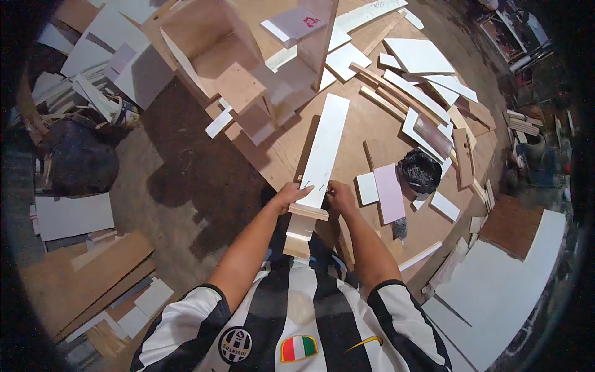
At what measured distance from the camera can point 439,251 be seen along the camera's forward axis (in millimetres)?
1418

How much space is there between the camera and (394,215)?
0.673 meters

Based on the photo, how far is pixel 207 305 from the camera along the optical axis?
237mm

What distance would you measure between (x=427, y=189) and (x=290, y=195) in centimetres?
57.1

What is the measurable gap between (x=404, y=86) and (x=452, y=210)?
1.981 feet

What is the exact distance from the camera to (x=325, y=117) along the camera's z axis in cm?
60.7

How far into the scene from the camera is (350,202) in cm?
57.6

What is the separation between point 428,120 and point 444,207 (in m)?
0.394

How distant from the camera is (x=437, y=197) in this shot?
0.654 meters

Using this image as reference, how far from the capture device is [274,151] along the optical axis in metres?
0.716

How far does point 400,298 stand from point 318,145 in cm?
49.5

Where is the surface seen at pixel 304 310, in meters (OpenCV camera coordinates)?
(0.017, 0.255, 0.307)

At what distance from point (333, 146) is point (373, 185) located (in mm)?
228

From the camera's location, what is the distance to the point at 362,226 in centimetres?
49.1

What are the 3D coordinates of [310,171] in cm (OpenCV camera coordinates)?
(4.8, -2.3, 60.6)

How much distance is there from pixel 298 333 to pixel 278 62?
83.5cm

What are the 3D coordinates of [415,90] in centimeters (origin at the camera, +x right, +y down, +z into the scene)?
(53.2, -39.2, 65.4)

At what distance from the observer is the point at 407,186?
2.196 ft
